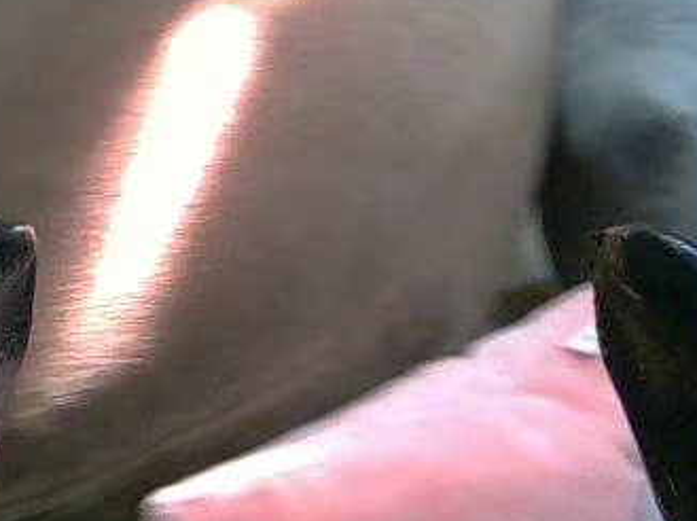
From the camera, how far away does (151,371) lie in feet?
1.079

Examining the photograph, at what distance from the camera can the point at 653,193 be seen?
50.0 cm

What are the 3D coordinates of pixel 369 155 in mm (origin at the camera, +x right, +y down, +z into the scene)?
(9, -48, 398)

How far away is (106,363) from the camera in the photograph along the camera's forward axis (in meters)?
0.323

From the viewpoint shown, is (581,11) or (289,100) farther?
(581,11)

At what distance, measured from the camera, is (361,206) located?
385mm

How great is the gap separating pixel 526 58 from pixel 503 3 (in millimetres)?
39

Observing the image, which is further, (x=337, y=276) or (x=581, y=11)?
(x=581, y=11)

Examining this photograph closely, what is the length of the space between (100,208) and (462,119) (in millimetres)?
186

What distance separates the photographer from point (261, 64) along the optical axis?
414 millimetres

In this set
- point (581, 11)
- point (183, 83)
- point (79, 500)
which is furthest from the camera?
point (581, 11)

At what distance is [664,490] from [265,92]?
332 millimetres

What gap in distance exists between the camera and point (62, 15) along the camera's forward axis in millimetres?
453

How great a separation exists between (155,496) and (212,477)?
0.021m

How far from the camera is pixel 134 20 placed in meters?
0.441

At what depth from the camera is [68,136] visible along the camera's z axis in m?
0.381

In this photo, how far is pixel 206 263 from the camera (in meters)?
0.348

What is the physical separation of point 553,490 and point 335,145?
0.167 meters

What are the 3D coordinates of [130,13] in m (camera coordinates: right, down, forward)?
(-0.117, -0.132, 0.447)

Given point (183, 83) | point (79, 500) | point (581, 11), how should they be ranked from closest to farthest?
point (79, 500) → point (183, 83) → point (581, 11)

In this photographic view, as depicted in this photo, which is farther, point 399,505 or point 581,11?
point 581,11

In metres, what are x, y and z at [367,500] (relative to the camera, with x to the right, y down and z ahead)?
(0.006, 0.085, 0.322)

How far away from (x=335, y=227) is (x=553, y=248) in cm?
28.6
